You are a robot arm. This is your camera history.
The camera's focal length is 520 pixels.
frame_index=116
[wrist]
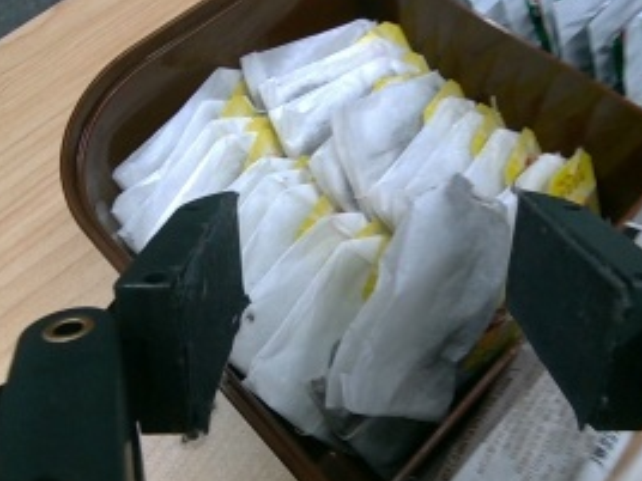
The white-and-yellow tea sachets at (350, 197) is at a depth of 158 millimeters.
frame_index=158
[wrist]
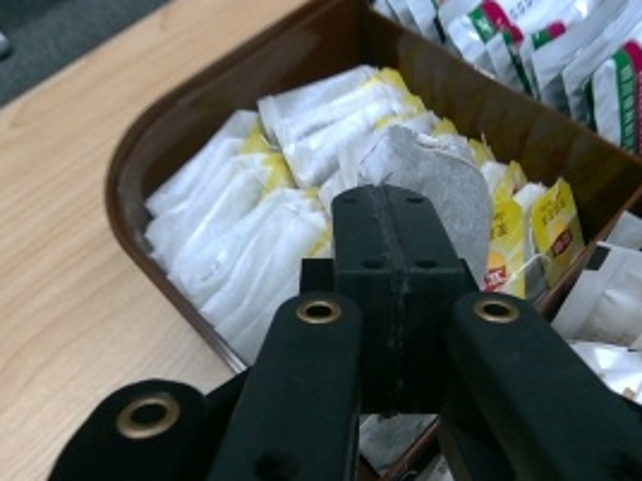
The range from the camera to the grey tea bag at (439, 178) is 161 millimeters.
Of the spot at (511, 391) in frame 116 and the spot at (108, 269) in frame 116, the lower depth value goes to the spot at (511, 391) in frame 116.
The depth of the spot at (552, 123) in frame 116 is 159 millimeters.
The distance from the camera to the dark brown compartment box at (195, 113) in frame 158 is 179 millimeters.
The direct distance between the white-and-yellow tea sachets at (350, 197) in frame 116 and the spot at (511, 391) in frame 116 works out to 71 millimeters.
